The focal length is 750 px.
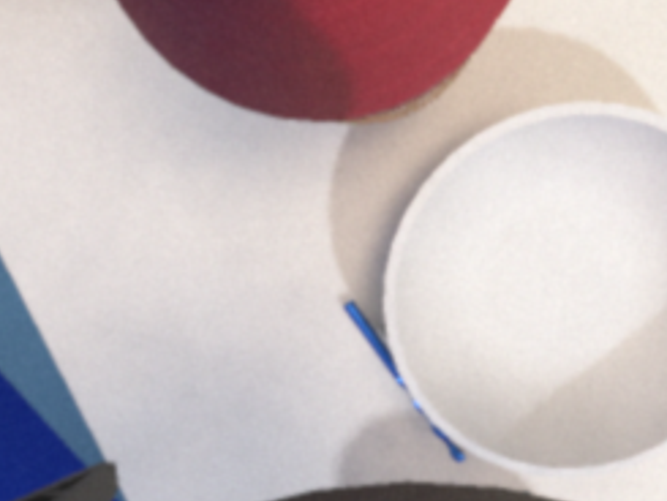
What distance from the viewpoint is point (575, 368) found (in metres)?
0.239

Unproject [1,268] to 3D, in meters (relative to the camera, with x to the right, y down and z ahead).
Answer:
(-0.111, 0.007, 0.262)

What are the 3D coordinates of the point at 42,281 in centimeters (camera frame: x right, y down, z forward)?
(-9.7, 1.2, 26.0)

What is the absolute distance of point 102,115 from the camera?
249 millimetres

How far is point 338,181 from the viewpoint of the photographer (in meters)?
0.243

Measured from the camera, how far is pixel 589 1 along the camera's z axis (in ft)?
0.740

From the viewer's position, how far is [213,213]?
24.9 cm

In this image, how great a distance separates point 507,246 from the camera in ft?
0.774

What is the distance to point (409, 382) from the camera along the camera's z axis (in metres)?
0.218

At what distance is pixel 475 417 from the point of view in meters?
0.227
